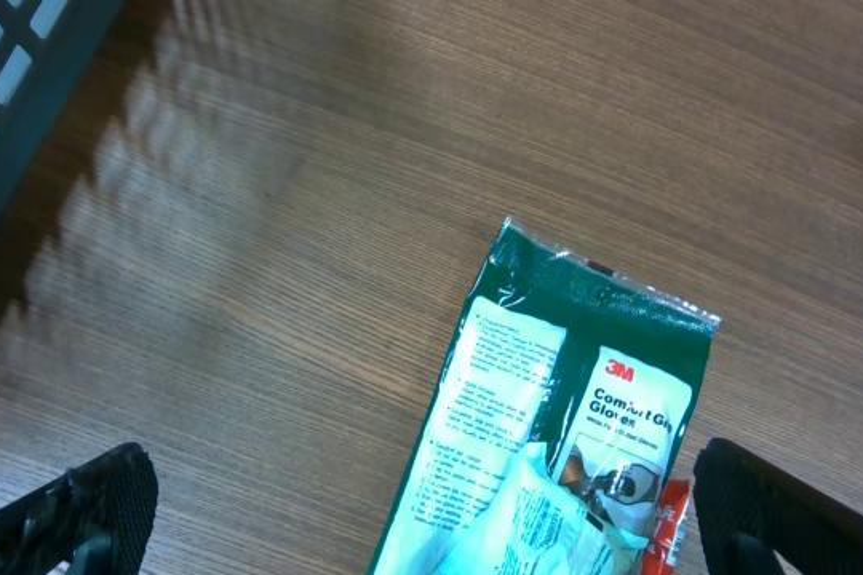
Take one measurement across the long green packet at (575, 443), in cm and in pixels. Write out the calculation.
True span ≈ 12.7 cm
Edges: (435, 393), (667, 476)
Apparent span = √((667 − 435)² + (476 − 393)²) = 246 px
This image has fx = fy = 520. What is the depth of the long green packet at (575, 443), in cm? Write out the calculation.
Distance from the camera = focal length × true span / apparent span = 520 × 12.7 / 246 = 26.8 cm
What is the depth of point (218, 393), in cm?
26.5
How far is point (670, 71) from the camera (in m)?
0.321
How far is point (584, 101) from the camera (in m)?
0.312
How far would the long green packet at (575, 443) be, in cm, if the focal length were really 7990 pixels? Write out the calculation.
Distance from the camera = focal length × true span / apparent span = 7990 × 12.7 / 246 = 412.5 cm
